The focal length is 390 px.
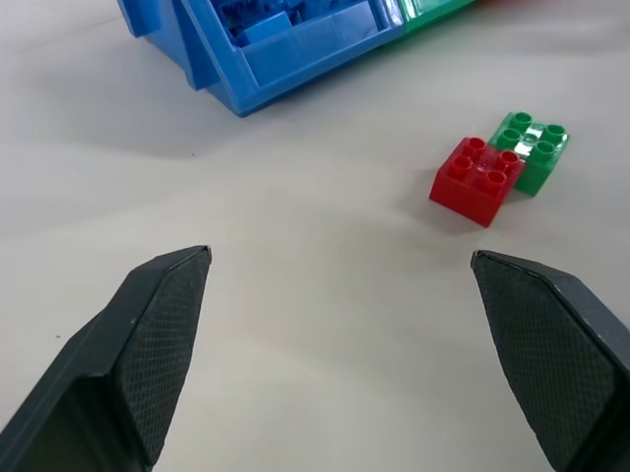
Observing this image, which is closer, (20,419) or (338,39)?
(20,419)

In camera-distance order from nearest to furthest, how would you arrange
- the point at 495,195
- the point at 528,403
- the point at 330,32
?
1. the point at 528,403
2. the point at 495,195
3. the point at 330,32

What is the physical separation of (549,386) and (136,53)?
1.109ft

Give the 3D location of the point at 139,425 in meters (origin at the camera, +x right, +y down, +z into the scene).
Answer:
(-0.028, 0.030, 0.062)

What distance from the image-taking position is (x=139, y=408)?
0.204 feet

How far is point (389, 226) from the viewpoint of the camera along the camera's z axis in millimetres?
188

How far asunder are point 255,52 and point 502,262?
0.167 meters

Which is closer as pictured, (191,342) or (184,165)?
(191,342)

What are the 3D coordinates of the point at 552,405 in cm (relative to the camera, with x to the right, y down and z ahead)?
(4.3, 3.0, 6.9)

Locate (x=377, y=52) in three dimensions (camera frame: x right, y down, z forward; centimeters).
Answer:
(4.6, -13.4, 27.8)

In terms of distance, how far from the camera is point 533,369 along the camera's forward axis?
0.075 m

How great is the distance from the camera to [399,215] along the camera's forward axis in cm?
19.1

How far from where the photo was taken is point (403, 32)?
0.244 metres

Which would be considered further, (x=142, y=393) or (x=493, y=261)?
(x=493, y=261)

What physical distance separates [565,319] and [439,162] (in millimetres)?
157

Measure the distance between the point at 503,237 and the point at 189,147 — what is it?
0.179m

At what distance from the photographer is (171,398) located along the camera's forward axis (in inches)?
2.92

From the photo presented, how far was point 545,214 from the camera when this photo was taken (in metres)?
0.189

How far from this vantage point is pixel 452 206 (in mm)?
189

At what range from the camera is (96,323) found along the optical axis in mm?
64

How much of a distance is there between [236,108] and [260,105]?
0.101 ft

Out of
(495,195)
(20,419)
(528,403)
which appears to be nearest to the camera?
(20,419)
